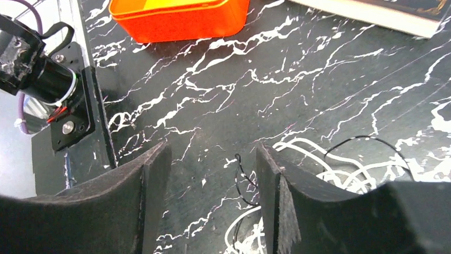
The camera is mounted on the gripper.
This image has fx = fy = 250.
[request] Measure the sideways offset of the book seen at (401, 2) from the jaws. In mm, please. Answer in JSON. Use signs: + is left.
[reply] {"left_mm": -187}
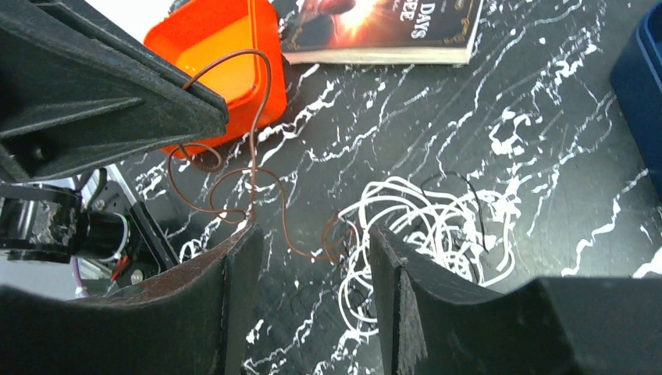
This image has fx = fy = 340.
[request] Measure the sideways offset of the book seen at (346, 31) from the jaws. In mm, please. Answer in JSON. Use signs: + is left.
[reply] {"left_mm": -28}
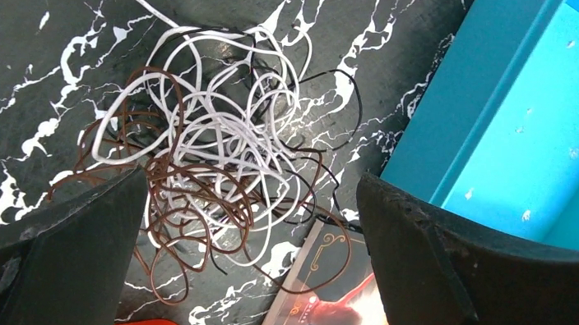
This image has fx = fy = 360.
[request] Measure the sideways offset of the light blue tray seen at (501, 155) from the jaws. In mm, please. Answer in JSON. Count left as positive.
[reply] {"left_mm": -195}
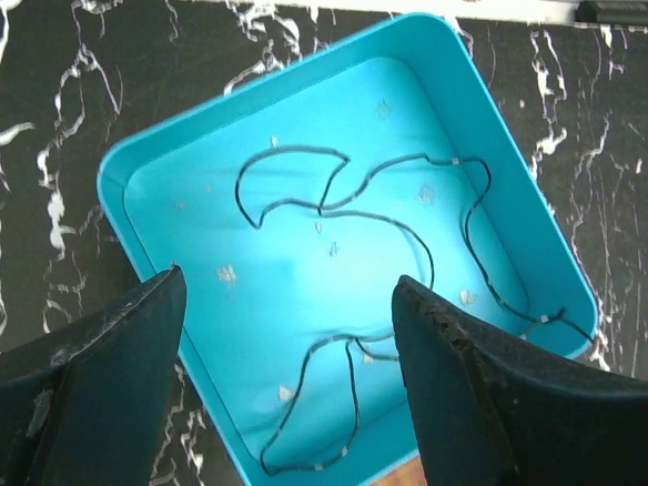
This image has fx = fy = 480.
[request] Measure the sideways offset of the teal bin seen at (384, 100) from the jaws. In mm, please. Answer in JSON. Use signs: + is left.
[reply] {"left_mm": -56}
